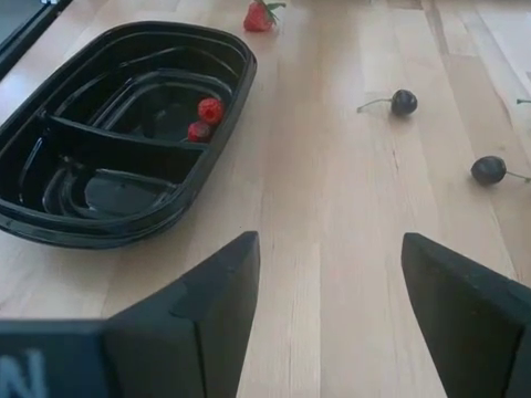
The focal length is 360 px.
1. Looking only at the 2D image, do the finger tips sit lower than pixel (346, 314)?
No
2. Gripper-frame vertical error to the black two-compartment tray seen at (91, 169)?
0.9 inches down
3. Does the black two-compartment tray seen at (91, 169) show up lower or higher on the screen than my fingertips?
Higher
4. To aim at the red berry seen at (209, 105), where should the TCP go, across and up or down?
3.5 inches left, then 0.9 inches up
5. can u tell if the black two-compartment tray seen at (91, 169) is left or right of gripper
Left
